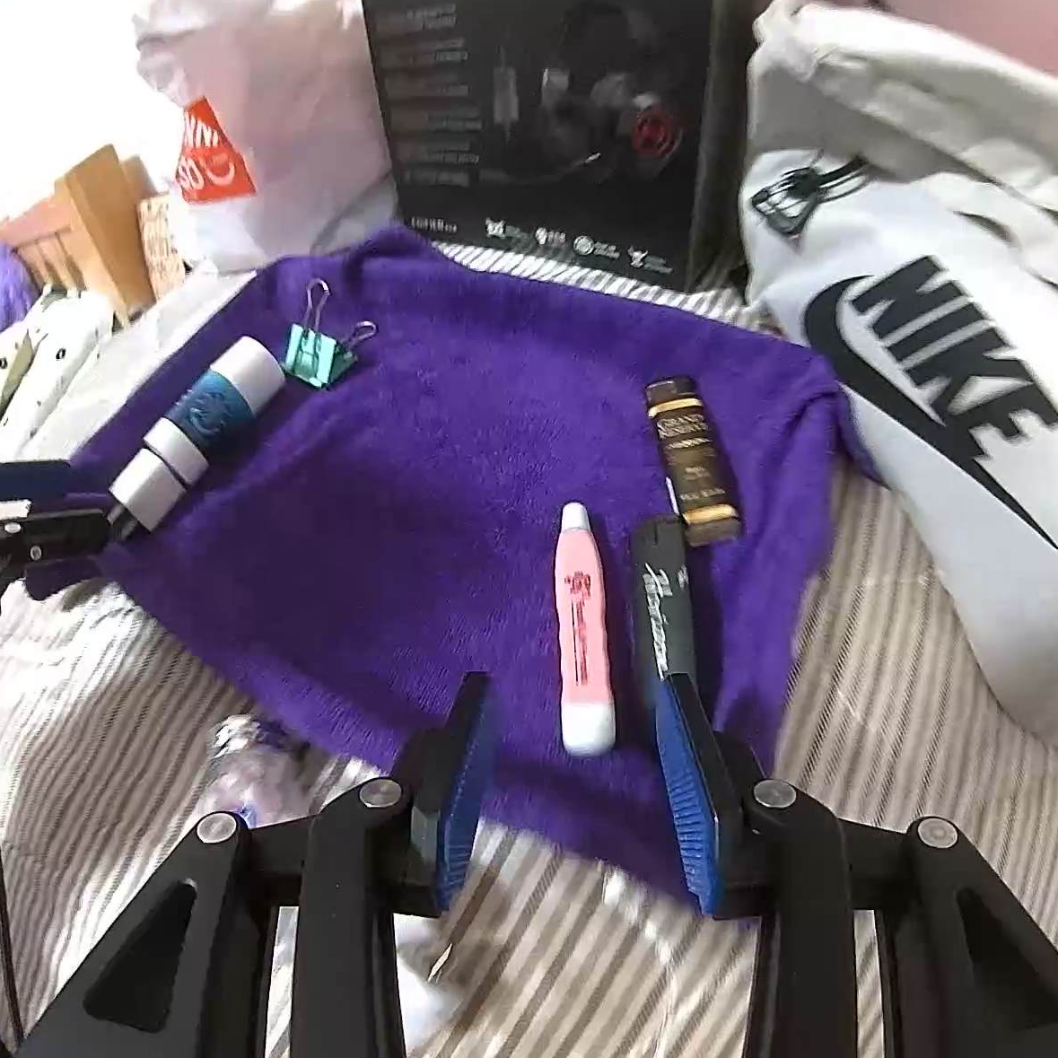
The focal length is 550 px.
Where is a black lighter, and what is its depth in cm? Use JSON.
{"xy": [661, 601], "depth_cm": 17.9}
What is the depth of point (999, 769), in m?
0.156
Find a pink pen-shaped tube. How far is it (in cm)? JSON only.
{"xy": [586, 629], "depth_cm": 17.6}
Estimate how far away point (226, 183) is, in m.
0.248
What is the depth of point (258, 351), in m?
0.232
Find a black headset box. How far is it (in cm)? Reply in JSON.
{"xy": [546, 100], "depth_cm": 22.3}
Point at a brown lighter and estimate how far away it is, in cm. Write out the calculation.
Pixel: (694, 463)
Endpoints: (664, 469), (722, 452)
Size in the image = √((722 - 664)² + (469 - 452)²) = 60 px
Real size ≈ 2.4 cm
Depth = focal length × real size / size in the image = 550 × 2.4 / 60 = 22.0 cm
